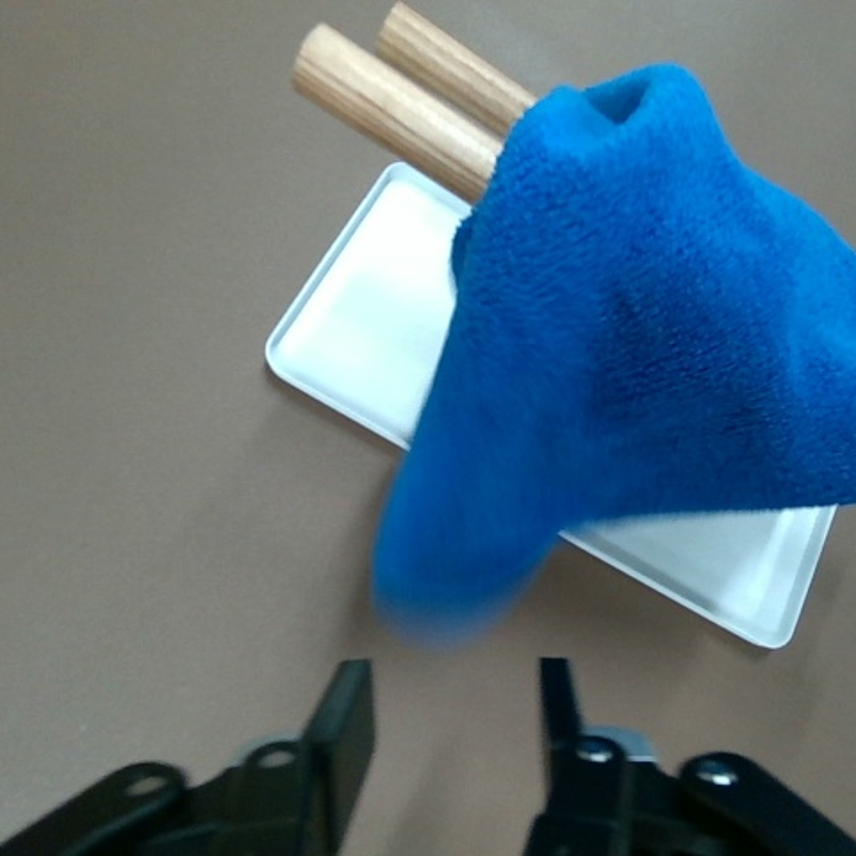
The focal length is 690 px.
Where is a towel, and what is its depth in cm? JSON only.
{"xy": [669, 346], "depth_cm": 14.9}
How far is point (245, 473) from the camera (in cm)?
25.2
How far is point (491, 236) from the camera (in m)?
0.138
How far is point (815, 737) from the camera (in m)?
0.284
